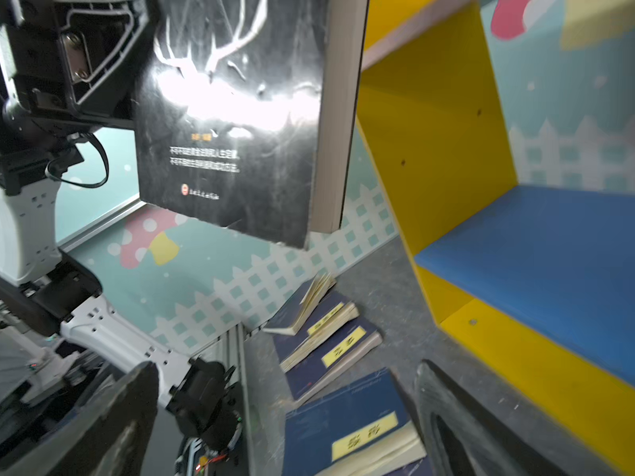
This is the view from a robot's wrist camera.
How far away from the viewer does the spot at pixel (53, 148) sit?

That's 22.1 centimetres.

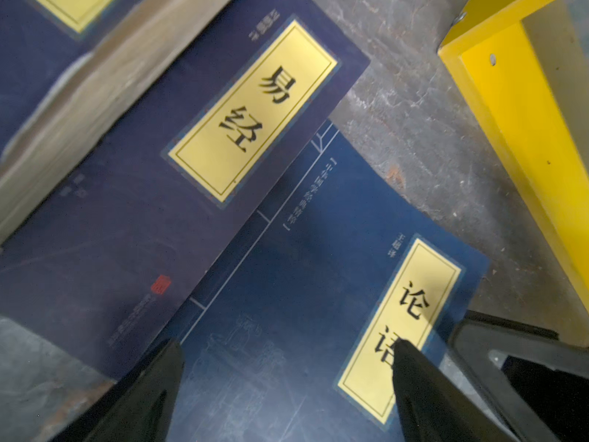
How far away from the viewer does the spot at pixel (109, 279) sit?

That's 9.6 centimetres.

